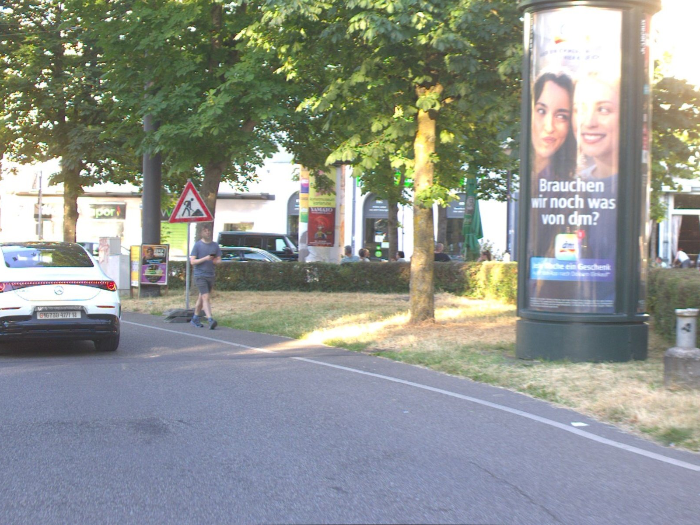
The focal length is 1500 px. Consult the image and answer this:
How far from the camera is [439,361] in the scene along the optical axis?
17.7m

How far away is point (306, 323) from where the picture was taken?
24.1m

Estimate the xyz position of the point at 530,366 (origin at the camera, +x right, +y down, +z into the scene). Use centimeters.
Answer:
(200, 115, 1662)

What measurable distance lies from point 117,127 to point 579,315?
22.0 metres

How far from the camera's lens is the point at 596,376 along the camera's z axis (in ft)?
48.9

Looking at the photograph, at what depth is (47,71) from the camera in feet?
119

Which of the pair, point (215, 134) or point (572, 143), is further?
point (215, 134)

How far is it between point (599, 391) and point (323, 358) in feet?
19.1

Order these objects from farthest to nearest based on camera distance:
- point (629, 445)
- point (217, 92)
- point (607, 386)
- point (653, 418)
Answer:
point (217, 92) > point (607, 386) > point (653, 418) > point (629, 445)

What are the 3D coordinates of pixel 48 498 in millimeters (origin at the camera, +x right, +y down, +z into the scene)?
(-1791, 1397, 8954)

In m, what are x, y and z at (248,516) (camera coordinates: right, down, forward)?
(-0.57, 1.41, 8.38)

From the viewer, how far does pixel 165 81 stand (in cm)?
3169

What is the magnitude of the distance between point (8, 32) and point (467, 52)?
67.8ft

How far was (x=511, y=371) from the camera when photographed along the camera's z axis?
16.1 m

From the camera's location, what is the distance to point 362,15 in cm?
2188

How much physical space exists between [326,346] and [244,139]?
9118 mm

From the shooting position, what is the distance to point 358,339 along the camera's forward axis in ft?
68.3

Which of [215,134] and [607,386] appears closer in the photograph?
[607,386]

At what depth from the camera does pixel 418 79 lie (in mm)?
21641

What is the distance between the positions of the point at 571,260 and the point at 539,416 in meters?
4.48

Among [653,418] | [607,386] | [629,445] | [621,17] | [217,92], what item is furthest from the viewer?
[217,92]

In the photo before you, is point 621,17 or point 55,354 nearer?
point 621,17

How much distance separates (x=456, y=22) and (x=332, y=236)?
24.6m
